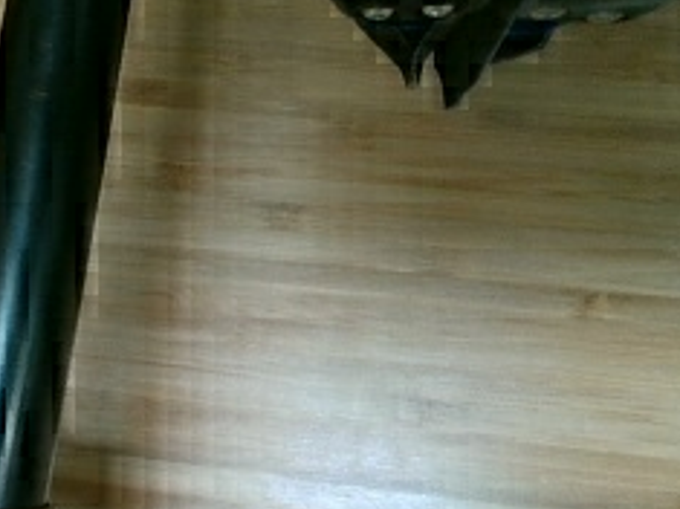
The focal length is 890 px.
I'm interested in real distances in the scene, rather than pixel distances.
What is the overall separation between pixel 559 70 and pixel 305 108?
63mm

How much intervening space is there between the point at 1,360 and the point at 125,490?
3.01 inches

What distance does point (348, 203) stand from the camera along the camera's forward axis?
0.222 metres

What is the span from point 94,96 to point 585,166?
121mm

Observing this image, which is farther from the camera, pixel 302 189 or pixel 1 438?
pixel 302 189

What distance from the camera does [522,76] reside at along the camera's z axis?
225 mm

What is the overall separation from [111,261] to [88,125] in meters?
0.068

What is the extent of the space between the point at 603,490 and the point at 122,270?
12.5 cm

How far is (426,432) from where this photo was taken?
215mm

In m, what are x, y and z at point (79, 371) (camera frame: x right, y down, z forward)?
(-0.065, 0.029, 0.218)

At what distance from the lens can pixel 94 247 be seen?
0.222 meters

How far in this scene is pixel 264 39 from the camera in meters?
0.228

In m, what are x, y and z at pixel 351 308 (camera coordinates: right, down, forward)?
(0.003, 0.013, 0.219)

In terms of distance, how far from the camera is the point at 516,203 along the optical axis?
22.1cm

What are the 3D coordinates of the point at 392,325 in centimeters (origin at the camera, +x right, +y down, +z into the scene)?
(1.2, 1.7, 21.8)

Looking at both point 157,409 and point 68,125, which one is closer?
point 68,125

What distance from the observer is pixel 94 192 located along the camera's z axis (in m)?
0.162

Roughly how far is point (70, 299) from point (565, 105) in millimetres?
131

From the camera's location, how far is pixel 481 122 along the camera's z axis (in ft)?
0.734

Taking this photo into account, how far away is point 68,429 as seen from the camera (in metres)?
0.217

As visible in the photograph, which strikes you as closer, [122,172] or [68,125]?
[68,125]
